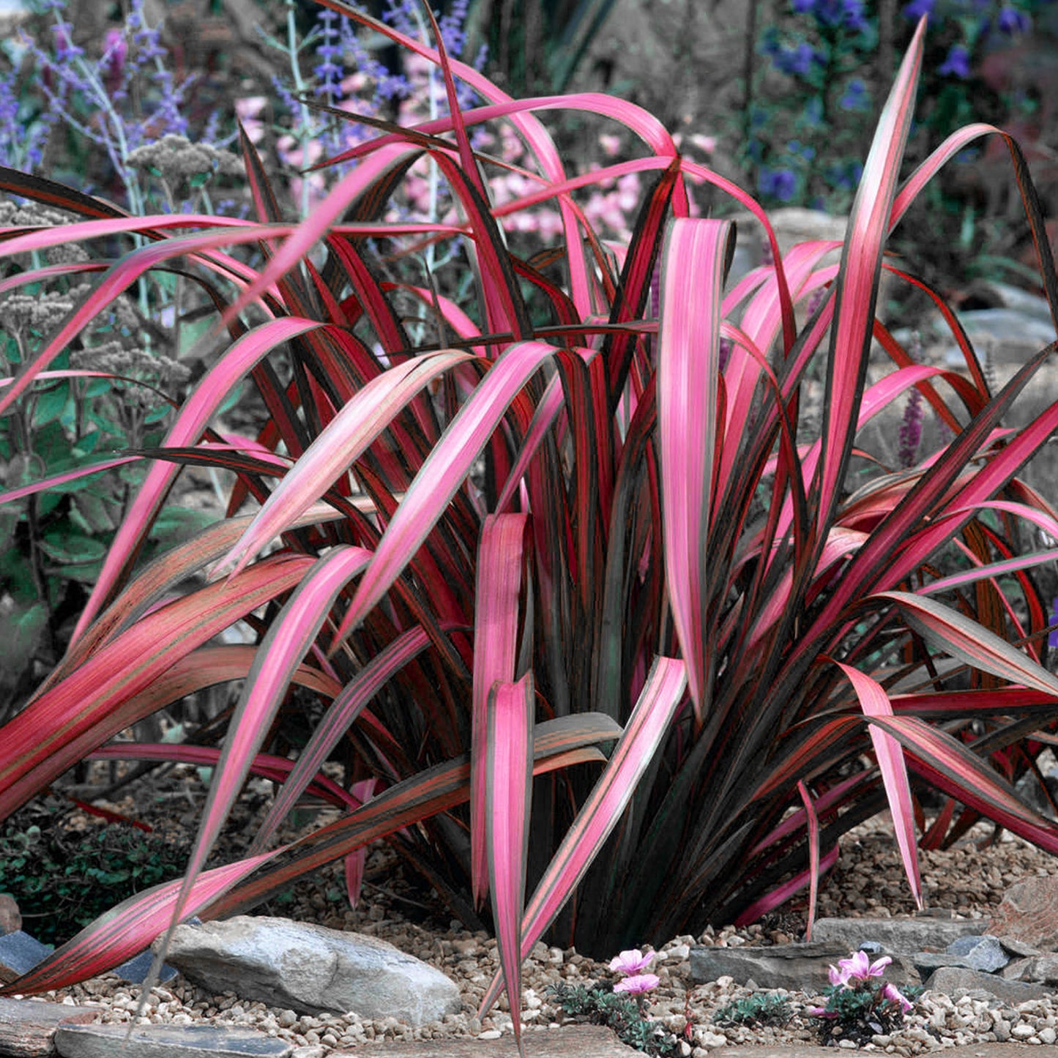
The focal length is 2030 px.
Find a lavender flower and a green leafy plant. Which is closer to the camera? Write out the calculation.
Lavender flower: at (911, 430), depth ≈ 233.7 cm
Green leafy plant: at (860, 1001), depth ≈ 155.8 cm
Compare the depths: 155.8 < 233.7
Answer: green leafy plant
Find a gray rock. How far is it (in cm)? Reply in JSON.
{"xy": [312, 968], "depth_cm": 160.1}
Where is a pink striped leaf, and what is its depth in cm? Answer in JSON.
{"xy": [863, 277], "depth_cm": 158.2}
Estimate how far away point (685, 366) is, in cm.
146.5
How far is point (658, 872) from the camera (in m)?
1.726
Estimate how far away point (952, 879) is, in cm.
201.7
